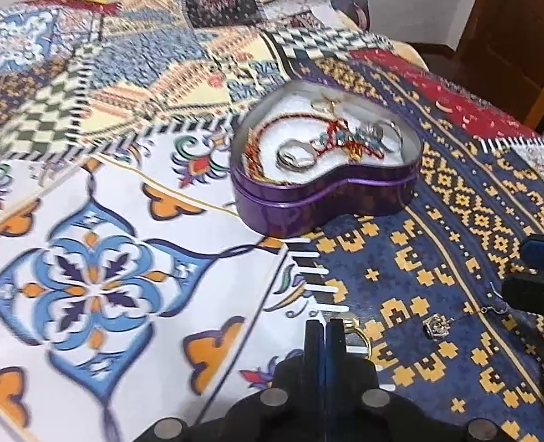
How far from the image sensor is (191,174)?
0.200m

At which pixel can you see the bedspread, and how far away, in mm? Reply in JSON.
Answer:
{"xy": [92, 197], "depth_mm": 179}

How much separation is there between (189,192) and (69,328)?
10.0cm

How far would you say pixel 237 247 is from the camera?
0.547 feet

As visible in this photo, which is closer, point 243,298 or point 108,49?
point 243,298

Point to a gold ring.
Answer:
(356,329)

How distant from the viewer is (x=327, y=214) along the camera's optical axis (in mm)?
168

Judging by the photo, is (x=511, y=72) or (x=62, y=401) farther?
(x=511, y=72)

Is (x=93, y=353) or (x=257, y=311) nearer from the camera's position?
(x=93, y=353)

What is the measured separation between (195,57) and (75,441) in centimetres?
27.6

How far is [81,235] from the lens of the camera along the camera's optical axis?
159 mm

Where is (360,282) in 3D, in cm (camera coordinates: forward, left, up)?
(15.0, -4.0, -2.8)

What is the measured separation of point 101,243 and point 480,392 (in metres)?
0.191

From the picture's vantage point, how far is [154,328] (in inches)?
5.08

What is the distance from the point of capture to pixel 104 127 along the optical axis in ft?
0.709

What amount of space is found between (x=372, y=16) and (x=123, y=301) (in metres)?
1.865

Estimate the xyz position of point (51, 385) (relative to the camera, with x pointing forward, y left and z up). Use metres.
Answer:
(0.096, 0.085, -0.057)

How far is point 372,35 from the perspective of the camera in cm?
45.1

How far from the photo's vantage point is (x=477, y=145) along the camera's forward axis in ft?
0.691
